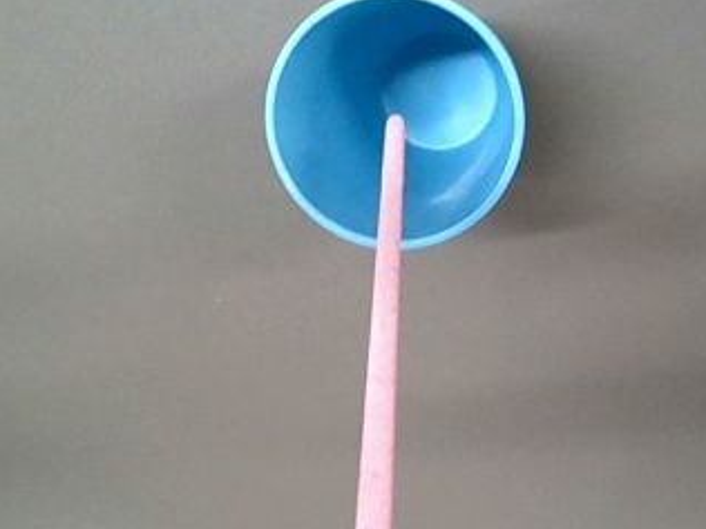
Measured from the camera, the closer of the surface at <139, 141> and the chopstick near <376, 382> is the chopstick near <376, 382>.
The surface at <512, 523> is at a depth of four hundred twelve millimetres.
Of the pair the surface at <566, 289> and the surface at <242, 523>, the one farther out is the surface at <242, 523>.
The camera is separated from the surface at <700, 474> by three hundred eighty-four millimetres.
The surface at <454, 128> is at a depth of three hundred thirty-nine millimetres.
